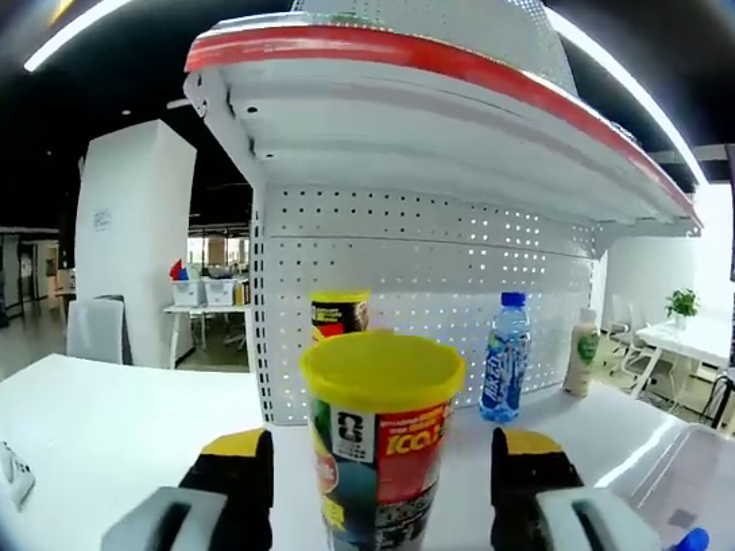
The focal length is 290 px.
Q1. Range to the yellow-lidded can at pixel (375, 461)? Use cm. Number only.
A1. 8.8

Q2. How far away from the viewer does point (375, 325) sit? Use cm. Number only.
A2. 42.4

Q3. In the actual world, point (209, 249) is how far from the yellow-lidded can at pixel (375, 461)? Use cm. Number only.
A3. 559.9

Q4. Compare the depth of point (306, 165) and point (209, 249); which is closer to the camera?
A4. point (306, 165)

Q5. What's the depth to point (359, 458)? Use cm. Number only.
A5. 8.9

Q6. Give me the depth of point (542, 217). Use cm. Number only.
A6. 47.0

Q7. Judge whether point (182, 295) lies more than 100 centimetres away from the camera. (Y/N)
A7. Y

